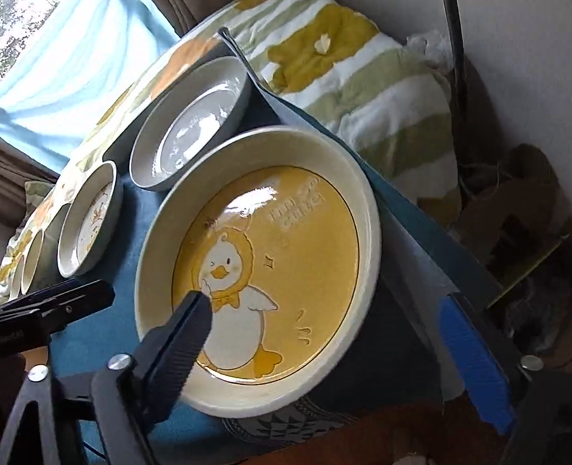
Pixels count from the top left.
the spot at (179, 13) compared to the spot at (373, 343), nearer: The spot at (373, 343).
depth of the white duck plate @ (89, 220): 429 millimetres.
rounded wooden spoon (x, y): Rounded wooden spoon not visible.
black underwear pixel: Can't see any black underwear.
